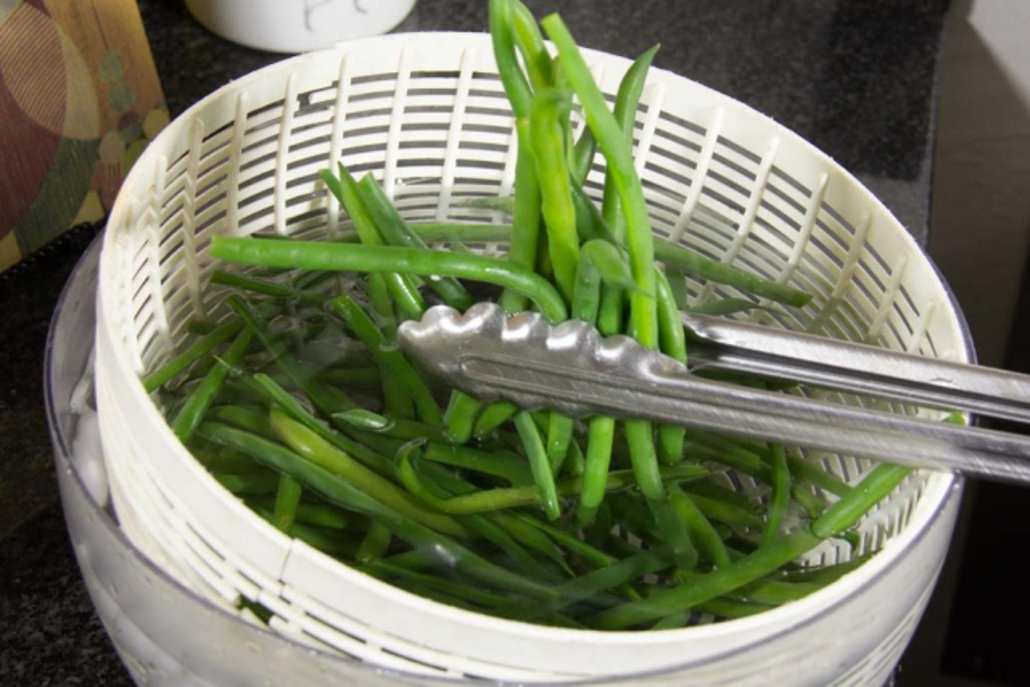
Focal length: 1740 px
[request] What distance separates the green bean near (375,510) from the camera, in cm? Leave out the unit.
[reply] 49.4
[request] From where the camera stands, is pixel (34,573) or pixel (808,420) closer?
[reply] pixel (808,420)
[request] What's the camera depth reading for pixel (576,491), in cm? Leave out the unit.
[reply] 51.1
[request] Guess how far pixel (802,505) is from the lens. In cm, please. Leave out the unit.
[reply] 53.1
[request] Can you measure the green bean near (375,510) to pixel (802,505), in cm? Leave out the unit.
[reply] 13.2
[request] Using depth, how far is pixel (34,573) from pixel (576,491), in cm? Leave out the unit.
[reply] 18.5
